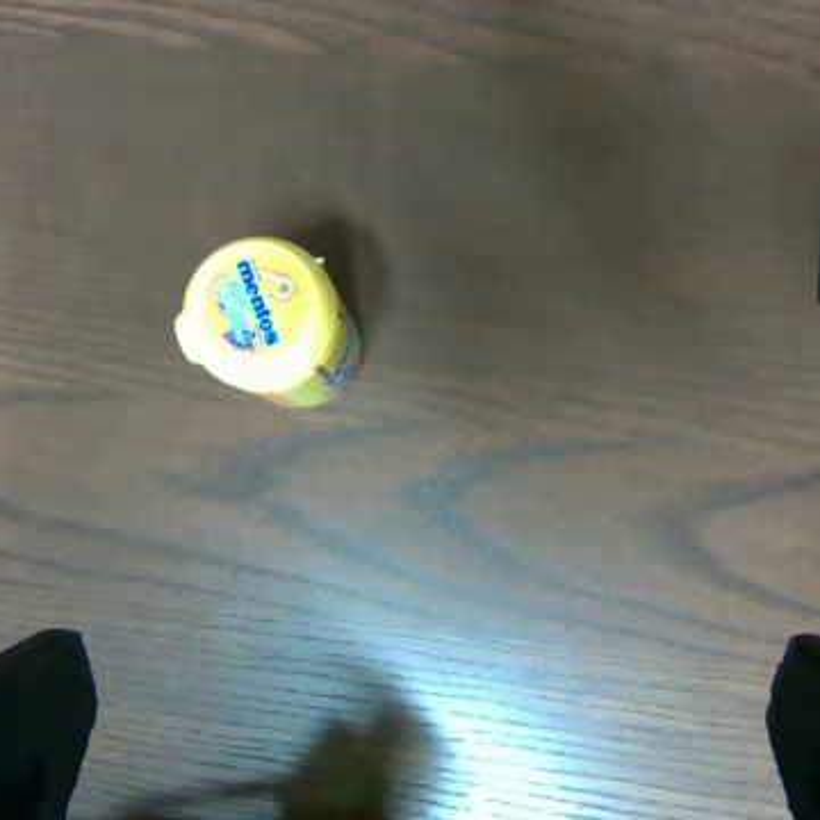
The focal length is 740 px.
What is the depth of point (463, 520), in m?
0.34
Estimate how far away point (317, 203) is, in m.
0.36
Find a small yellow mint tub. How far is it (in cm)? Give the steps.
Position in the image: (265, 322)
Edge pixels: (243, 388), (309, 255)
Span in the image = √((309 − 243)² + (388 − 255)²) = 148 px
Physical span ≈ 5.3 cm
Distance from the camera = focal length × physical span / span in the image = 740 × 5.3 / 148 = 26.5 cm
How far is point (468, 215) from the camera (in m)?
0.36
